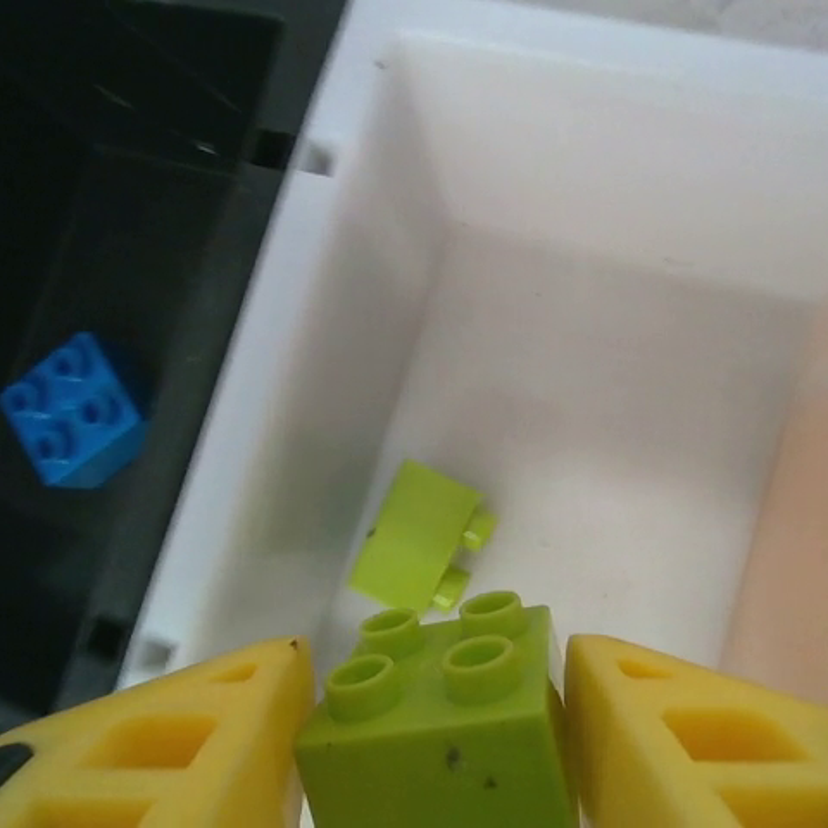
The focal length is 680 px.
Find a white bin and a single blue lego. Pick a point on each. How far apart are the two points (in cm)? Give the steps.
White bin: pixel (606, 157), depth ≈ 13.9 cm
Single blue lego: pixel (75, 407), depth ≈ 17.8 cm
Gap in the image plane ≈ 13.9 cm
Depth gap = 17.8 − 13.9 = 3.9 cm
Total distance = √(gap in the image plane² + depth gap²) = √(13.9² + 3.9²) = 14.4 cm
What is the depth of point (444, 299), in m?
0.182
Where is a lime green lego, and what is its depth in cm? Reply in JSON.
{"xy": [437, 744], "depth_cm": 7.7}
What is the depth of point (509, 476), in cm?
17.7
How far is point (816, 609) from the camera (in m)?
0.133
